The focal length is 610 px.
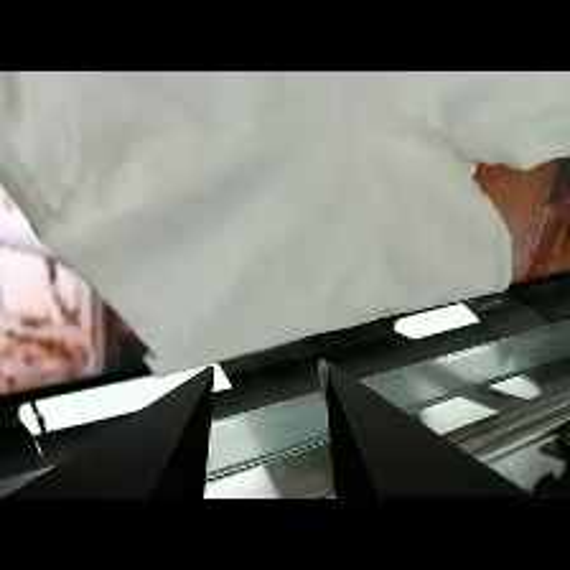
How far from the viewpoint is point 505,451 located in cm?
49.9

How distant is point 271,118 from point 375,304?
125mm

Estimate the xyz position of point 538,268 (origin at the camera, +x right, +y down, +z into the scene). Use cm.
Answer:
(20.0, -1.9, 45.0)

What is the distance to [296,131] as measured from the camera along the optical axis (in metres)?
0.32

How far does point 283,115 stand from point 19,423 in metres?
0.20

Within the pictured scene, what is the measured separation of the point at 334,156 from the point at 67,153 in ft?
0.46

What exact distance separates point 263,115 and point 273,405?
0.518ft

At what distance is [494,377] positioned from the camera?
0.46 m

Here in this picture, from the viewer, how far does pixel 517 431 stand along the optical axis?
19.85 inches

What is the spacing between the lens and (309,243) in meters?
0.33

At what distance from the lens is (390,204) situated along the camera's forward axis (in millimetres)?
352

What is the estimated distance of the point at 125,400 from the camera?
11.95 inches

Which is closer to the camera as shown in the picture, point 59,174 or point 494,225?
point 59,174

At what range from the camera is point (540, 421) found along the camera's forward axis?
51.5 cm

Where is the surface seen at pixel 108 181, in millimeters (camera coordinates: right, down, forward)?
(-70, -51, 274)

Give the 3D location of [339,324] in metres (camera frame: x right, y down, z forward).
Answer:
(0.042, 0.017, 0.349)

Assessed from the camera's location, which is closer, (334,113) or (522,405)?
(334,113)

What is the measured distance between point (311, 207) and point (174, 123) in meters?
0.09

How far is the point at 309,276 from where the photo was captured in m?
0.33

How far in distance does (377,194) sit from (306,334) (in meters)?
0.09

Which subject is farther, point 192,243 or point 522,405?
point 522,405
